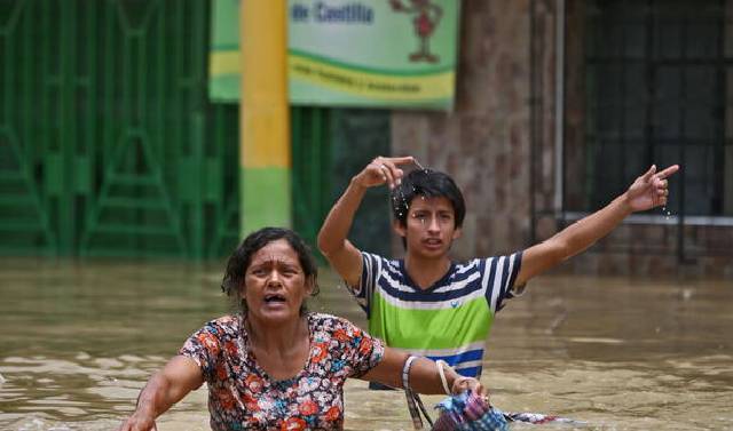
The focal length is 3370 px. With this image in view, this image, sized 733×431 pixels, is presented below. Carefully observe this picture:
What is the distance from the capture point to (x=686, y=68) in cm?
2620

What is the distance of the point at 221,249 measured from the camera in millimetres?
27992

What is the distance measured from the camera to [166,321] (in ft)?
66.1

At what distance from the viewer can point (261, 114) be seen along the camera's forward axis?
25584 mm

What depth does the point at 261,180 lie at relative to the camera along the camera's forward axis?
25687mm

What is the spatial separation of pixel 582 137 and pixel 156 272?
140 inches

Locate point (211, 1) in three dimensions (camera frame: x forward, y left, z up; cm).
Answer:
(2754, 127, 175)

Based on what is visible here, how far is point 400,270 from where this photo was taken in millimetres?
12300

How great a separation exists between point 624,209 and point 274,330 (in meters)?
2.06

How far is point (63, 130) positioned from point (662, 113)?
5.34 m

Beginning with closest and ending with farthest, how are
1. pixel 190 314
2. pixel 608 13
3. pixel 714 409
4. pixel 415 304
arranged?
pixel 415 304
pixel 714 409
pixel 190 314
pixel 608 13

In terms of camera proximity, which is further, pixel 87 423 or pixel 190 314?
pixel 190 314

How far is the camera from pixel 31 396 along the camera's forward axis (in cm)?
1513

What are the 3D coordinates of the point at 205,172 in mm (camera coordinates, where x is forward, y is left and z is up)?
(27919, 1334, 361)

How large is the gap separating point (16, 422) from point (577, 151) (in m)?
13.3

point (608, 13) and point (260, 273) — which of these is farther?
point (608, 13)

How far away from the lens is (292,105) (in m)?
27.1

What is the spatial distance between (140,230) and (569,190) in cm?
392

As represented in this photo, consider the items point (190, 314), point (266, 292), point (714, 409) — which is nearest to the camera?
point (266, 292)

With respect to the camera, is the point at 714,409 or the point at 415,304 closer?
the point at 415,304

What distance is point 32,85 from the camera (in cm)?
2851

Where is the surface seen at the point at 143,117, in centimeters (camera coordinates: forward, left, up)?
(2815, 186, 82)

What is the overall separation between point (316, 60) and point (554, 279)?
3.00 metres
